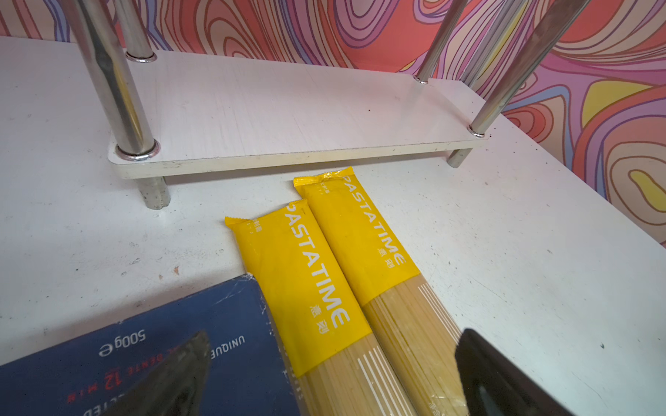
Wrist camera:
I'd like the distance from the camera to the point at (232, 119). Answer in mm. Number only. 268
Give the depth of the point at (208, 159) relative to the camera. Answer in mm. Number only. 227
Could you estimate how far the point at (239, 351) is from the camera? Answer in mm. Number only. 138
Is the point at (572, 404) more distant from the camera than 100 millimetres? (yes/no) yes
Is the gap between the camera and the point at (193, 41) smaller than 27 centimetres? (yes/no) no
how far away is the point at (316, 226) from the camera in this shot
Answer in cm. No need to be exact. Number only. 27
